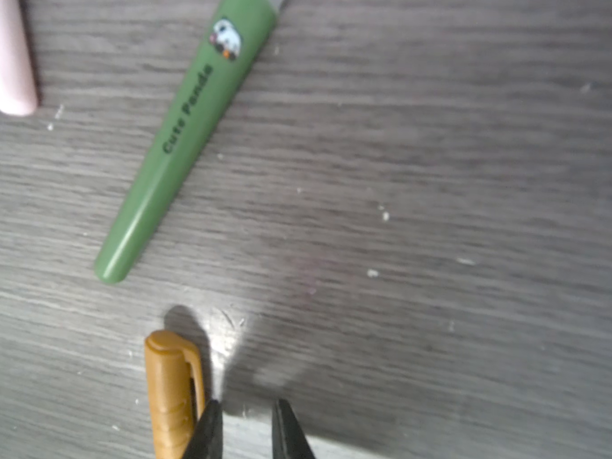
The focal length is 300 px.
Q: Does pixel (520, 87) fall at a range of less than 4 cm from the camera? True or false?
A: False
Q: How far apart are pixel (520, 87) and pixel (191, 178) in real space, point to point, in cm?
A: Best guess: 7.8 cm.
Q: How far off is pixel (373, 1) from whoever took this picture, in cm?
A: 7.1 cm, roughly.
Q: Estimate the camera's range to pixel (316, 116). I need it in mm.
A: Pixel (316, 116) sits about 76 mm away.
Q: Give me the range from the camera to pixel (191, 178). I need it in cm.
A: The depth is 8.1 cm.
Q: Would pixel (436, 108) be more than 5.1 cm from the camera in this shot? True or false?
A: True
